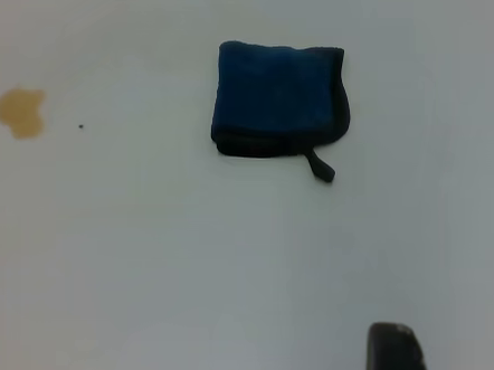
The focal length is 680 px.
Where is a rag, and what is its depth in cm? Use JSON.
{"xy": [276, 95], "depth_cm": 58.6}
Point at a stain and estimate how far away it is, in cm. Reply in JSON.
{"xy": [20, 112], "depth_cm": 59.8}
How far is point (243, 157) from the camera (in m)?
0.571
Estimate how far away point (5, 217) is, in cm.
54.2
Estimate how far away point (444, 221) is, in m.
0.535
